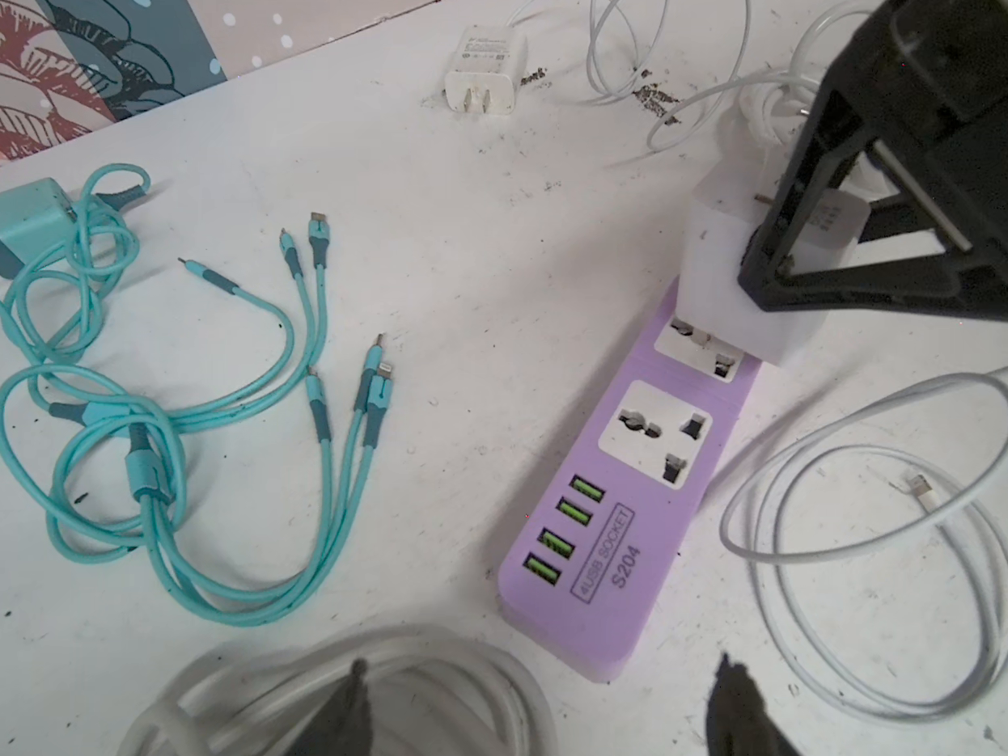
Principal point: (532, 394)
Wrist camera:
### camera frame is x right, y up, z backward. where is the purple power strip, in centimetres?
(1.6, -5.8, -18.0)

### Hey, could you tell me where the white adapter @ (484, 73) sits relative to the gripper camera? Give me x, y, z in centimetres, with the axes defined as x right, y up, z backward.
(-3.1, 19.0, -35.3)

